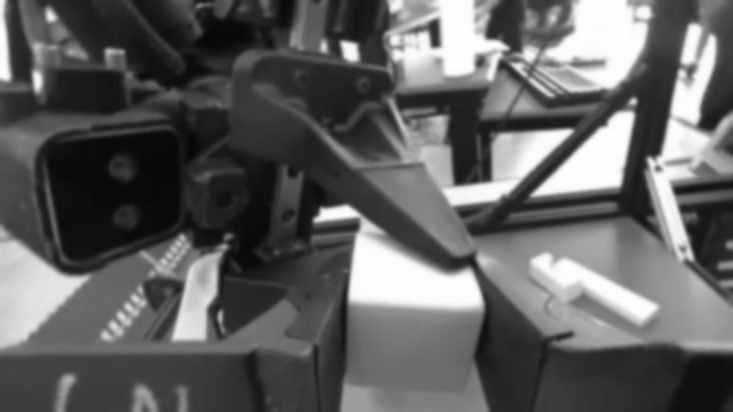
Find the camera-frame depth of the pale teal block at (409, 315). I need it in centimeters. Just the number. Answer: 8.6
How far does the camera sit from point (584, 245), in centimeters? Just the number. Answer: 54.4
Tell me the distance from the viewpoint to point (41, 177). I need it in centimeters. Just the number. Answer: 10.6
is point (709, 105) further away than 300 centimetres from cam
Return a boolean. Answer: False
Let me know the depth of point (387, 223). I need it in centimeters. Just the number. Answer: 10.4
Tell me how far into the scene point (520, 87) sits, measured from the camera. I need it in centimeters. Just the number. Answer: 105.8
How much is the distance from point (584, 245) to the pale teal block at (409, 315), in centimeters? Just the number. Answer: 55.3
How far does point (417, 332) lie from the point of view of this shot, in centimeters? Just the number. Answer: 8.8
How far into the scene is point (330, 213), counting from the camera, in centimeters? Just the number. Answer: 71.7
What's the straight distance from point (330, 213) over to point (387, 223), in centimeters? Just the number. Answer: 61.9
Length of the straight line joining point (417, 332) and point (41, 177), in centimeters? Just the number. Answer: 11.4
